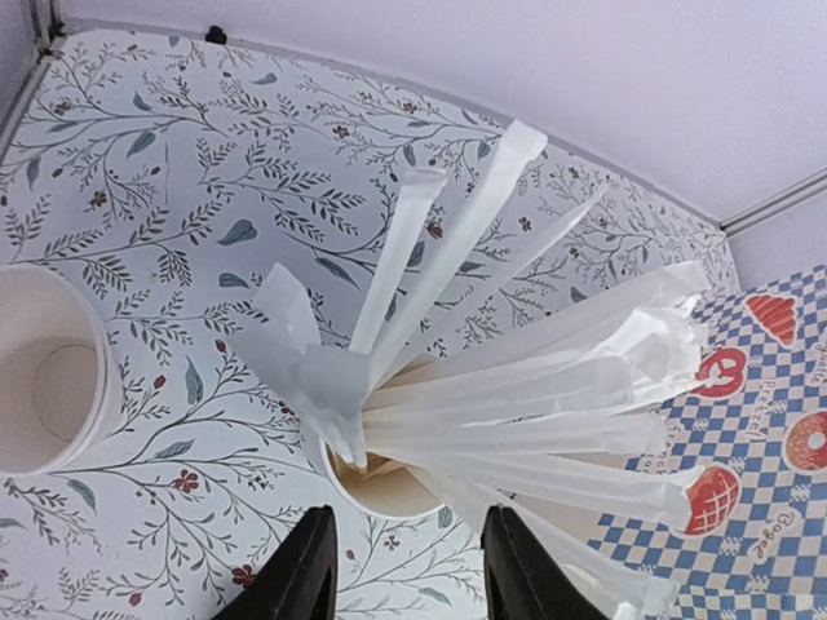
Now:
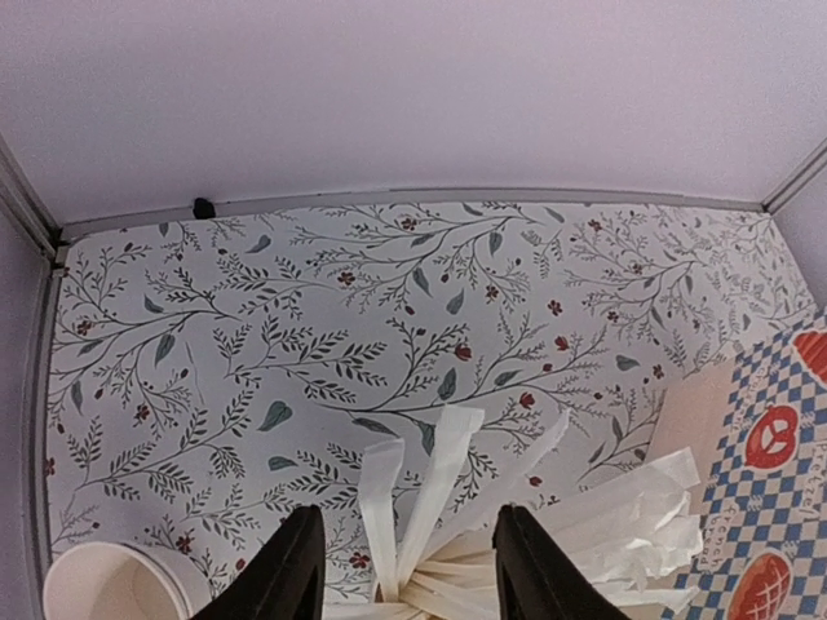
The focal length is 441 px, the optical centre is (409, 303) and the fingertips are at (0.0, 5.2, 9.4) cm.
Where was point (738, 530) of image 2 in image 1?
[683, 446]
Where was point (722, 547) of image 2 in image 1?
[667, 459]
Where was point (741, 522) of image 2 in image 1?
[686, 440]
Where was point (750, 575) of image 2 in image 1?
[697, 485]
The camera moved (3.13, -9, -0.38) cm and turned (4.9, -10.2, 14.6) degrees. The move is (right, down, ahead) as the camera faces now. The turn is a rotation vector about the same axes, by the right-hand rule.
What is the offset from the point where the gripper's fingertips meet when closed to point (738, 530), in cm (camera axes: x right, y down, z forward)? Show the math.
Same point in image 1: (683, 446)
Lens distortion: too large to triangulate
Depth by eye ≈ 21.1 cm
Right of the camera ≈ 22.0 cm
Down from the camera ≈ 15.2 cm
Offset = (right, down, depth) − fingertips = (22.0, 15.2, 21.1) − (0.0, 5.2, 9.4) = (22.0, 10.0, 11.7) cm
Would closing now pinch that exact spot? no
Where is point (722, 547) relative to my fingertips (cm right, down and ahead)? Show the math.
Same point in image 1: (667, 459)
Lens distortion: too large to triangulate
Depth by eye ≈ 21.3 cm
Right of the camera ≈ 21.1 cm
Down from the camera ≈ 16.4 cm
Offset = (right, down, depth) − fingertips = (21.1, 16.4, 21.3) − (0.0, 5.2, 9.4) = (21.1, 11.2, 11.9) cm
Would closing now pinch that exact spot? no
